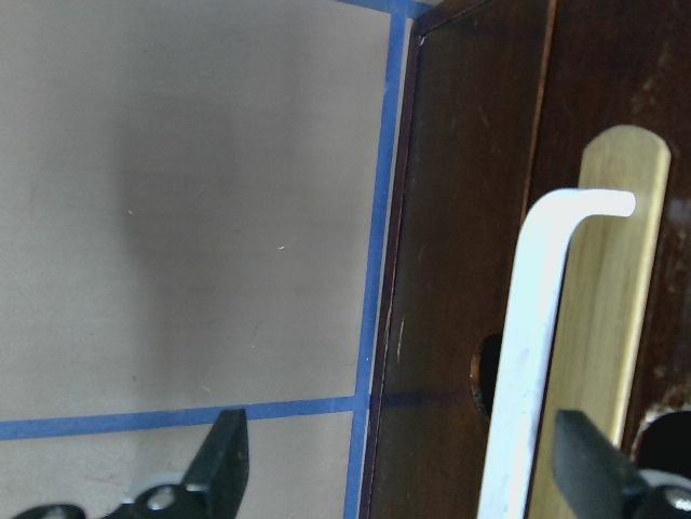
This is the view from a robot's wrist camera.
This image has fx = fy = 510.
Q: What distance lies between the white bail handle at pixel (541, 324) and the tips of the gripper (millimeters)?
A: My estimate: 50 millimetres.
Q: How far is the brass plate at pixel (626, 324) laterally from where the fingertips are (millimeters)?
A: I'd say 73 millimetres right.
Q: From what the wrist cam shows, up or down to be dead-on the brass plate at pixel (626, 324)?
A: Up in the wrist-cam view.
